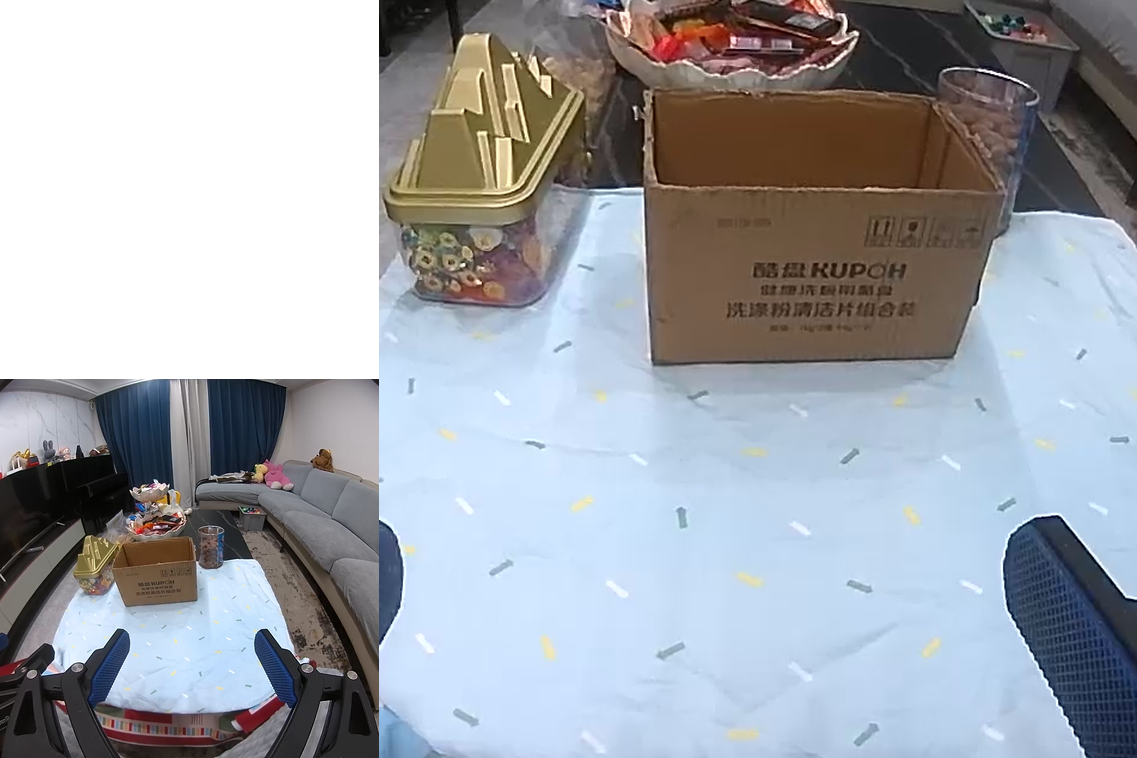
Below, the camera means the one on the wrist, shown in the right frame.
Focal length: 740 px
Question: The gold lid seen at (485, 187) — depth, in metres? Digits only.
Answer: 0.494

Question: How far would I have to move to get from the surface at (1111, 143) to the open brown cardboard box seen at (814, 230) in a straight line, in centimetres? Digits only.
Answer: 166.0

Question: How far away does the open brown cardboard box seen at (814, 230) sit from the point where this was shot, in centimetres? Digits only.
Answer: 45.3

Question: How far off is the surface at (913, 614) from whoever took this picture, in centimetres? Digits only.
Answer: 40.4

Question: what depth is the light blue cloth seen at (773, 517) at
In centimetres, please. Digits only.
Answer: 44.7

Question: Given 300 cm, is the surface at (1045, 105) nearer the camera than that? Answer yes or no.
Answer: yes

